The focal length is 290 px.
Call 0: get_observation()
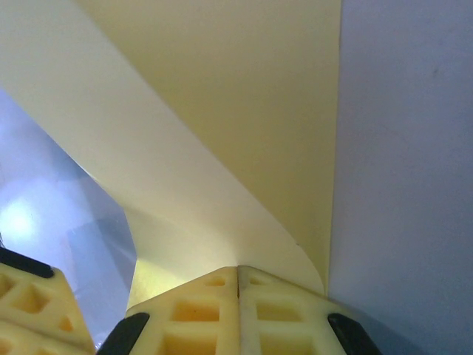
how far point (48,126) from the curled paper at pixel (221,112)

Around 11.7cm.

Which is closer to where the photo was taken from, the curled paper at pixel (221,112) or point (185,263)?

The nearer one is the curled paper at pixel (221,112).

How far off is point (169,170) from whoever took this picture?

Its depth is about 10.0cm.

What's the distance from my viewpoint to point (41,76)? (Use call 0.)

About 13.0cm from the camera.

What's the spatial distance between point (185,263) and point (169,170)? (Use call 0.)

3.9cm or so.

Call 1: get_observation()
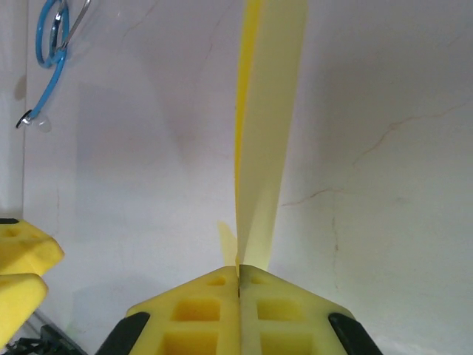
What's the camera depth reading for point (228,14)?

Point (228,14) sits about 23.6cm away.

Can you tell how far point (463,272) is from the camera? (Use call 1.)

I'd say 13.5cm.

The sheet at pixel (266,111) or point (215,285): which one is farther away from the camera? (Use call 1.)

Probably the sheet at pixel (266,111).

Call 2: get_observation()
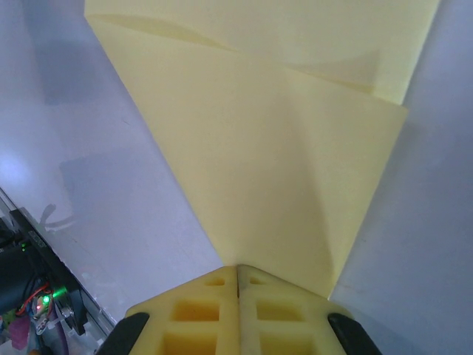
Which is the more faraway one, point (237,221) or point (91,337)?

That would be point (91,337).

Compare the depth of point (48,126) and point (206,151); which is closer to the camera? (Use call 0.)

Point (206,151) is the nearer one.

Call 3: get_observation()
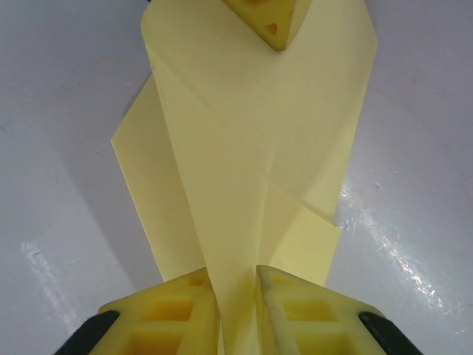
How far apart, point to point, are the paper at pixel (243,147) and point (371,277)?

Just about 7.4cm.

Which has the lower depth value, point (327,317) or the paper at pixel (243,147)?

The nearer one is point (327,317).

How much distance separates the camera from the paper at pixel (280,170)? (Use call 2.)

Its depth is about 7.0cm.

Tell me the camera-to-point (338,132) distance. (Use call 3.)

Depth: 13.3cm.

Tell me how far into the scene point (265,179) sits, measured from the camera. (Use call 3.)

Close to 12.1cm.

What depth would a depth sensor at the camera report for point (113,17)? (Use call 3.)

Roughly 14.6cm from the viewpoint.

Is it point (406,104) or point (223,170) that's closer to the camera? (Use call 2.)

The closer one is point (406,104).

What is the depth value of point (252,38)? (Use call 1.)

It's about 21.7cm away.

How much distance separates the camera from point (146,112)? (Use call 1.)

31.1cm.

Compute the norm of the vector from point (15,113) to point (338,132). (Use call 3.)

14.4cm

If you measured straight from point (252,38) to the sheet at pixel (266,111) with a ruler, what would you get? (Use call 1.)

My estimate is 5.9cm.

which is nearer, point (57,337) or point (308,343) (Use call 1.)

Point (308,343), it seems.

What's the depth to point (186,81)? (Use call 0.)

It's 8.1cm away.

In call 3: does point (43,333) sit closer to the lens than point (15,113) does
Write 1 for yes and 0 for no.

1

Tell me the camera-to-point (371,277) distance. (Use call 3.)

The depth is 11.6cm.

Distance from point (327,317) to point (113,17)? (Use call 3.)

Looks like 16.2cm.

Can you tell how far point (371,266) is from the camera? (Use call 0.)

Approximately 6.4cm.

